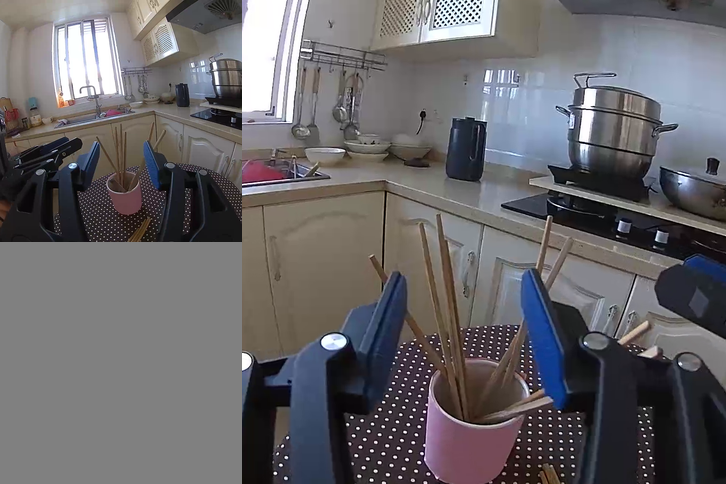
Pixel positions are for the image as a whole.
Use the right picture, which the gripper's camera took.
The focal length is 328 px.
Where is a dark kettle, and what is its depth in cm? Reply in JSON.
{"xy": [466, 149], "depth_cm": 116.7}
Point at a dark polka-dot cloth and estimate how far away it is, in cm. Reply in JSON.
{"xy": [380, 467], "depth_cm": 22.1}
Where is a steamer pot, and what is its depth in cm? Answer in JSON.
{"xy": [615, 129], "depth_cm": 78.6}
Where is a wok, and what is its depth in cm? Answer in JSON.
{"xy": [711, 192], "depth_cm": 59.5}
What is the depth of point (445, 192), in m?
0.989
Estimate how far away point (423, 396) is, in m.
0.326
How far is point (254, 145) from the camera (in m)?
1.148
